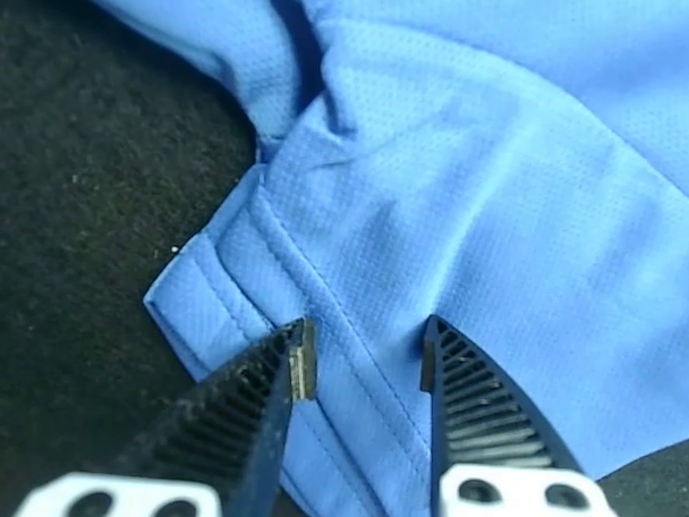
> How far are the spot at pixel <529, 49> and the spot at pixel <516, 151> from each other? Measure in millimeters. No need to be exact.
roughly 22 mm
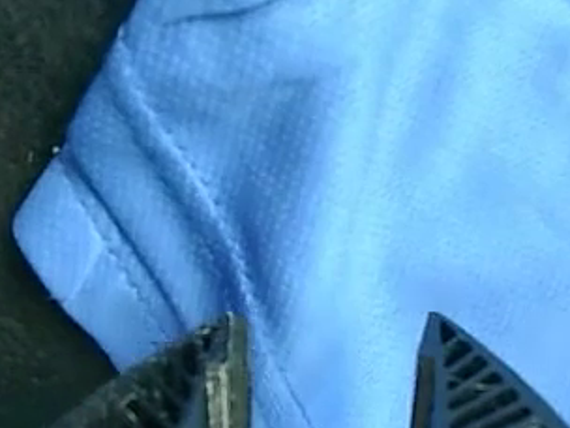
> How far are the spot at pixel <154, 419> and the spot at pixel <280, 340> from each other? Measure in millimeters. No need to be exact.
roughly 29 mm
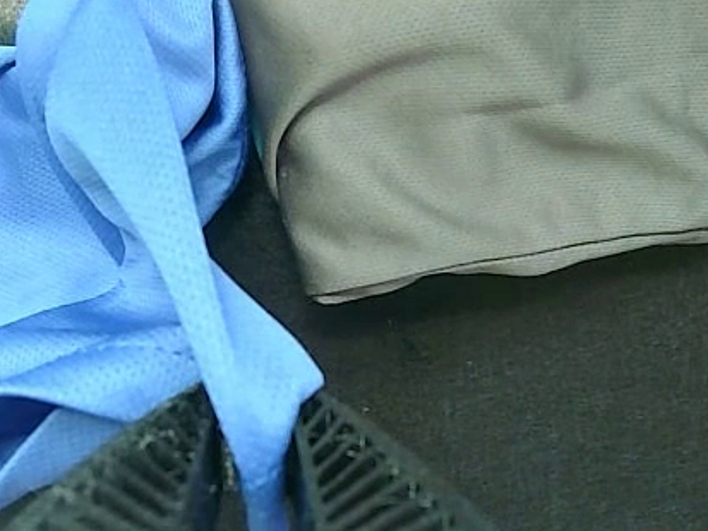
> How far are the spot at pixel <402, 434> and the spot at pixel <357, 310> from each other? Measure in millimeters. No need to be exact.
roughly 44 mm
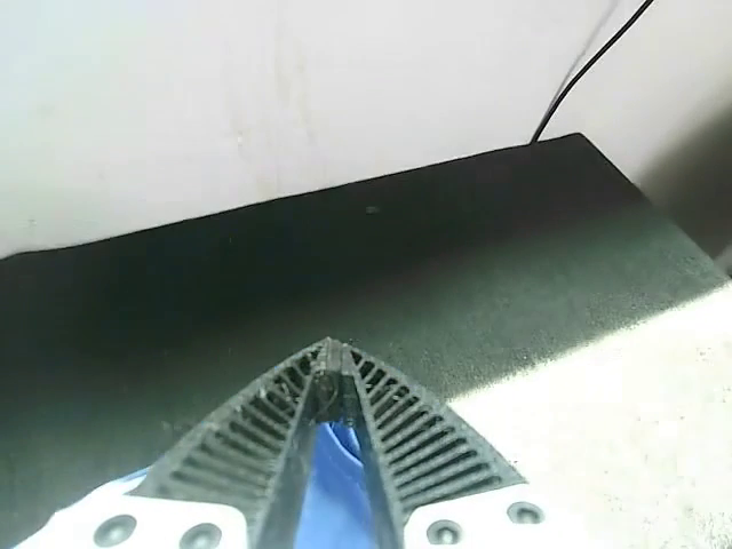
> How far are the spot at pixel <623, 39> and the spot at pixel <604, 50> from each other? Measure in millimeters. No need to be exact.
roughly 13 mm
